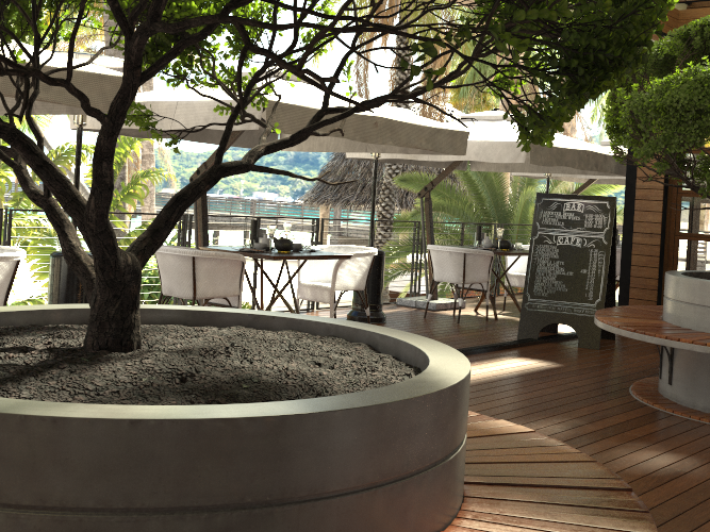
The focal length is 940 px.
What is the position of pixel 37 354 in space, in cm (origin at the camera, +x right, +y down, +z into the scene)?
(-75, 21, 230)

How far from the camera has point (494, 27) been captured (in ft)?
4.99

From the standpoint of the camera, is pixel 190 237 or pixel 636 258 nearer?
pixel 190 237

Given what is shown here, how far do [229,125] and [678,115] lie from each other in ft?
11.7

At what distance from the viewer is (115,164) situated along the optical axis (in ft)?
46.0

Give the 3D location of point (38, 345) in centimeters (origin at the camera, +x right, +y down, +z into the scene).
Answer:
(-80, 20, 247)

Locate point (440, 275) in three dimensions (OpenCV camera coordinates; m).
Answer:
(0.90, 0.09, 9.92)

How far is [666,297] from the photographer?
6461 millimetres

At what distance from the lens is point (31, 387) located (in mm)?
2009

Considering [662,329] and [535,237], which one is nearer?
[662,329]

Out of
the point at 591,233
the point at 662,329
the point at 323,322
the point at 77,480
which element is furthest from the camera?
the point at 591,233

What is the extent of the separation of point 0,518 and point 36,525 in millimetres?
64

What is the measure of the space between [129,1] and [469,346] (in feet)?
17.8

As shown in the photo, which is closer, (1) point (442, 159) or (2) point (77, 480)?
(2) point (77, 480)

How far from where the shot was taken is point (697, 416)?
5.82 meters

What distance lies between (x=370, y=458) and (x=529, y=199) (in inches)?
537

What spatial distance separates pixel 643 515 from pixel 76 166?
5.57 metres

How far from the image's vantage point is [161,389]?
205cm

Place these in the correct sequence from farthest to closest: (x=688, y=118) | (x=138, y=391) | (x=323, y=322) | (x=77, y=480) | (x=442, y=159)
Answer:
(x=442, y=159) → (x=688, y=118) → (x=323, y=322) → (x=138, y=391) → (x=77, y=480)

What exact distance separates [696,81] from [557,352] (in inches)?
134

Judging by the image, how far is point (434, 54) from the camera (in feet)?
4.77

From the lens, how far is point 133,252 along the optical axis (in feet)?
8.03

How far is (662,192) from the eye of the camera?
31.8 feet
